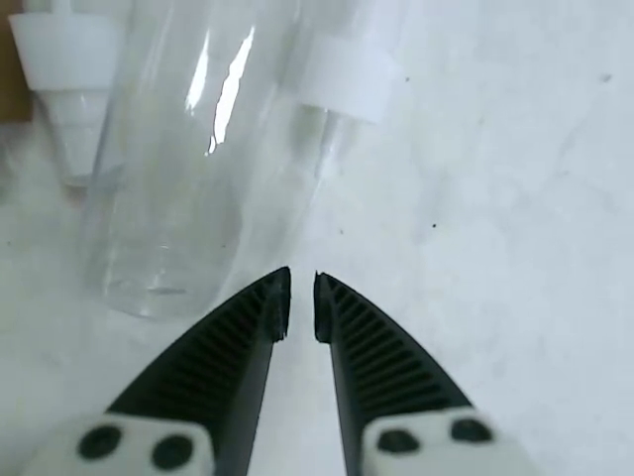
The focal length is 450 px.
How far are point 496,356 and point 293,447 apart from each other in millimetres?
86

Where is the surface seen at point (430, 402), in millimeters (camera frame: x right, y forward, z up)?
(20, 86, -31)

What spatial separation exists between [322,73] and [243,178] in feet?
0.15

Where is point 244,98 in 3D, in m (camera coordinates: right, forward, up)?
(-0.027, 0.145, 0.045)

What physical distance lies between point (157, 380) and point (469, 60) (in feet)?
0.42

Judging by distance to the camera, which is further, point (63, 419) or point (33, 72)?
point (63, 419)

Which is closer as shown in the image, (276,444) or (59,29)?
(59,29)

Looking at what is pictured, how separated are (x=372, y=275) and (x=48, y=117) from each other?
12.0 centimetres

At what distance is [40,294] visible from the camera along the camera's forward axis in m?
0.16

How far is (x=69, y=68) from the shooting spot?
0.406ft

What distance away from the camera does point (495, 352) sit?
0.550 feet

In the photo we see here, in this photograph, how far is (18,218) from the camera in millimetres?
153

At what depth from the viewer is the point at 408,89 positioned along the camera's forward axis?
0.474 feet

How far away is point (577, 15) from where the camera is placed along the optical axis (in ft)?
0.46

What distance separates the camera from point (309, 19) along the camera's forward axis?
139 millimetres

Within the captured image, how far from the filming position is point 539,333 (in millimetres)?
165

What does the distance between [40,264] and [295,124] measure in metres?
0.10

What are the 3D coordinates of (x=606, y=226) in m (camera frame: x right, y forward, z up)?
(0.097, 0.156, 0.004)

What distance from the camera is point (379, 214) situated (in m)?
0.15

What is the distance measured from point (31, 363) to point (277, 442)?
9.7 centimetres
